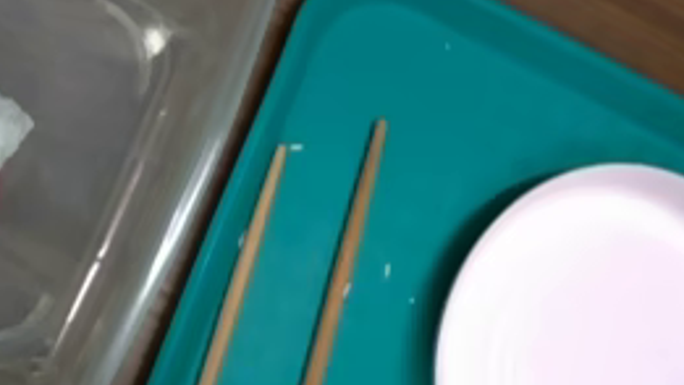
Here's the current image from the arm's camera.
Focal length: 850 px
Pick the nearer of point 106,77 and point 680,213. Tell me briefly.
Between point 106,77 and point 680,213, the one more in the foreground is point 106,77.

Tell me the distance from the viewpoint to point 24,357. Tell me briefly.
The camera sees point 24,357 at a depth of 31.8 cm.

Please tell me the depth of point 651,286 as seen from the camera. Tell me briefly.
Point 651,286 appears at a camera distance of 42.1 cm.

